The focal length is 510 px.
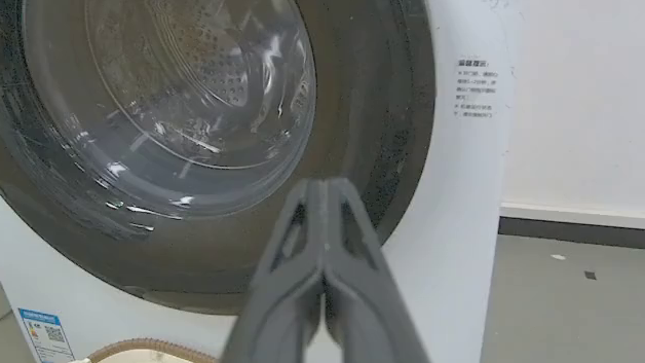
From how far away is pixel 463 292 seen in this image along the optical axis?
1.583ft

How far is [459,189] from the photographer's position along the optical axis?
0.432m

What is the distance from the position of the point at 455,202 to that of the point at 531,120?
532 millimetres

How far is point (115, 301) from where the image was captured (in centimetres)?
61.5

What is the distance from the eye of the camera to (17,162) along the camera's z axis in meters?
0.518

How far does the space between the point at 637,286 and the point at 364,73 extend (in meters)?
0.759

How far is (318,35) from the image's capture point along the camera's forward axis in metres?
0.378

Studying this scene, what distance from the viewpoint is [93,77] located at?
52.5 centimetres

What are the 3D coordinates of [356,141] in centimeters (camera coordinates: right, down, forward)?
(2.7, -3.1, 39.6)

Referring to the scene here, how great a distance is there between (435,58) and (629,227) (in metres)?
0.748

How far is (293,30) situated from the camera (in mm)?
450

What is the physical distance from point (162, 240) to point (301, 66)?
230mm

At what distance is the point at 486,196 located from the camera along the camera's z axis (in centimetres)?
42.9

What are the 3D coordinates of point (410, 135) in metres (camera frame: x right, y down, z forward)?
(0.065, -0.034, 0.373)

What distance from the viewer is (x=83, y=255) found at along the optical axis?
54.2 cm

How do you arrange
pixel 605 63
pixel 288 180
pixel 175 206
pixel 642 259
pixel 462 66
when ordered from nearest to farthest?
pixel 462 66
pixel 288 180
pixel 175 206
pixel 605 63
pixel 642 259

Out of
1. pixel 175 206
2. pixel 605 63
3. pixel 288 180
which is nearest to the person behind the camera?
pixel 288 180

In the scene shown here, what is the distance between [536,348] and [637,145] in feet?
1.292

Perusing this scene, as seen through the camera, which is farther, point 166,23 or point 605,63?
point 605,63

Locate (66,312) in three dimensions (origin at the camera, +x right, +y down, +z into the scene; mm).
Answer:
(-335, 171, 651)

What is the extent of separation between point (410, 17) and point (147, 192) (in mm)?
347

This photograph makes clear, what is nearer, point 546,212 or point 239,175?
point 239,175

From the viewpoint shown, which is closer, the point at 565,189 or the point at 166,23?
the point at 166,23
